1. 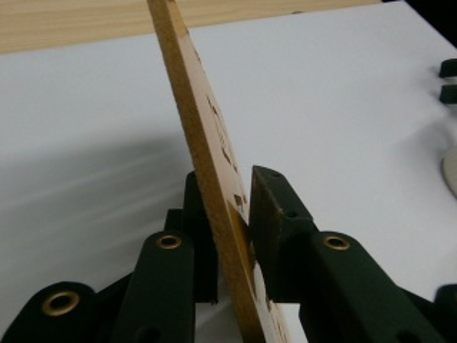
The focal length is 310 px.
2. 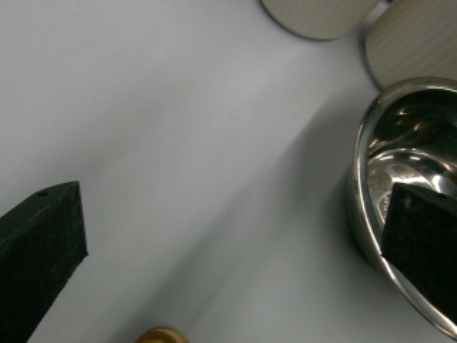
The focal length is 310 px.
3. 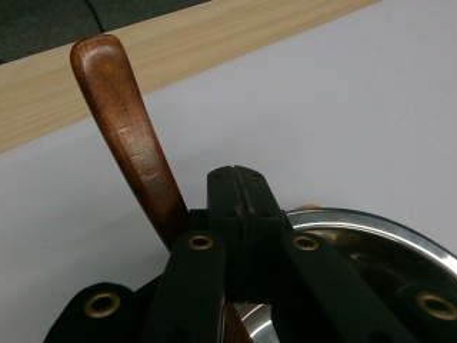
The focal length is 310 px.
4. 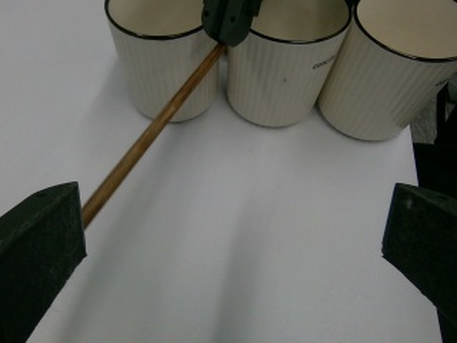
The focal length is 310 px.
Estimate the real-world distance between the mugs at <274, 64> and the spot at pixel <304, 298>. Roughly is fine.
169 mm
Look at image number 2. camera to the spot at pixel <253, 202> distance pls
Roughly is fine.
175 mm
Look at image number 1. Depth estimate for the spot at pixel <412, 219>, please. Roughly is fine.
281 mm
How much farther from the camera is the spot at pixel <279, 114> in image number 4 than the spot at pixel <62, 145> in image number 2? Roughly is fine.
123 mm
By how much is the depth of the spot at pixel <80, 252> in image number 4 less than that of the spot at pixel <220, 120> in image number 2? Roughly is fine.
105 mm
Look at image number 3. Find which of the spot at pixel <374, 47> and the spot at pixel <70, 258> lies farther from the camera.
The spot at pixel <374, 47>
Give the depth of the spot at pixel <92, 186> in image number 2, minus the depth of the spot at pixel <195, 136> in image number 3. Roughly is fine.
-36 mm
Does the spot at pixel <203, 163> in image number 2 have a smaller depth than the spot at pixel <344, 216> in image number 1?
Yes
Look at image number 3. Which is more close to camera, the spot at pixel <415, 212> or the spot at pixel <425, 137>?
The spot at pixel <415, 212>
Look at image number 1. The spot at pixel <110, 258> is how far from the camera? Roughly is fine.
169 mm
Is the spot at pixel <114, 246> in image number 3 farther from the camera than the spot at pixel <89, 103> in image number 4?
No
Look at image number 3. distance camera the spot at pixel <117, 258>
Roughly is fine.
147 mm
